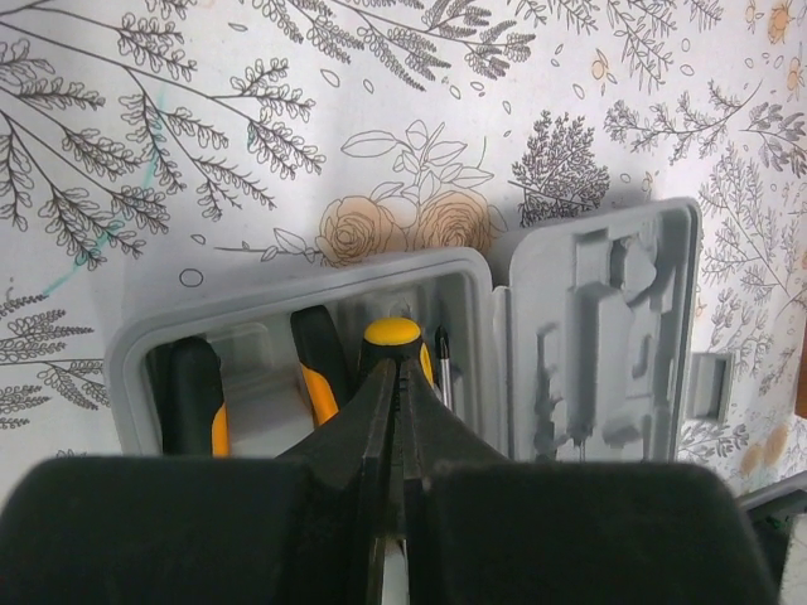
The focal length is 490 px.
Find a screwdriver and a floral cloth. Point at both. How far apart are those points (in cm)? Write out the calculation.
Screwdriver: pixel (194, 422), depth ~ 13.8 cm
Floral cloth: pixel (189, 141), depth ~ 13.6 cm
Difference across the image ~ 7.9 cm
Depth difference = 13.8 - 13.6 = 0.2 cm
Distance = sqrt(difference across the image**2 + depth difference**2) = sqrt(7.9**2 + 0.2**2) = 7.9 cm
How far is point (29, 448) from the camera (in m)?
0.13
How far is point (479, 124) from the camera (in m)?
0.18
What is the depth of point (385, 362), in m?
0.14
